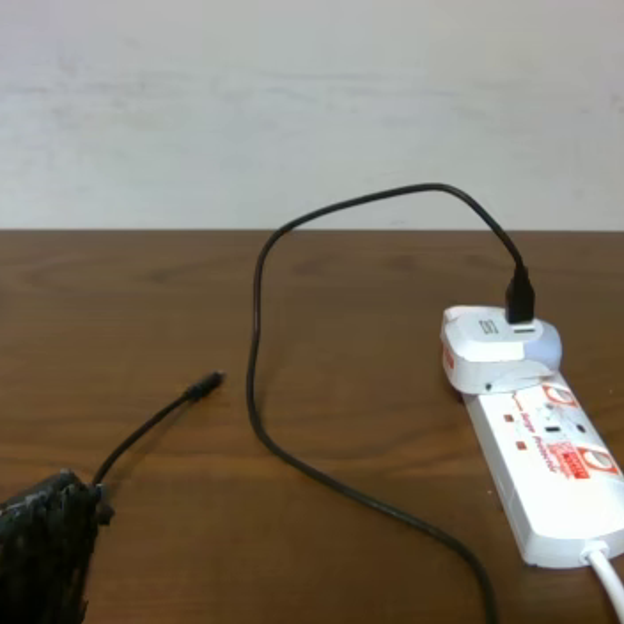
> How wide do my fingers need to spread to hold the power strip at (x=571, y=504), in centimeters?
6.2 cm
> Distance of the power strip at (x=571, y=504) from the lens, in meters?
0.274 m
